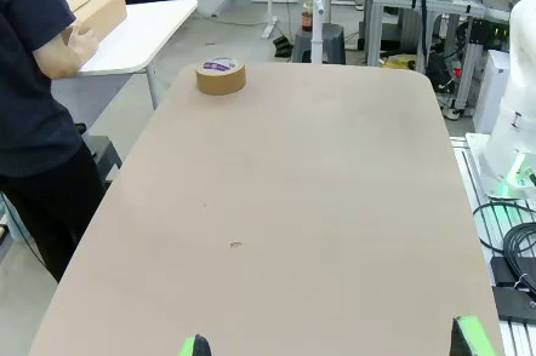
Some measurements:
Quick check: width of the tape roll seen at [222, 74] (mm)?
about 107 mm
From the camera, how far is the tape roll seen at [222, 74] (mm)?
about 883 mm
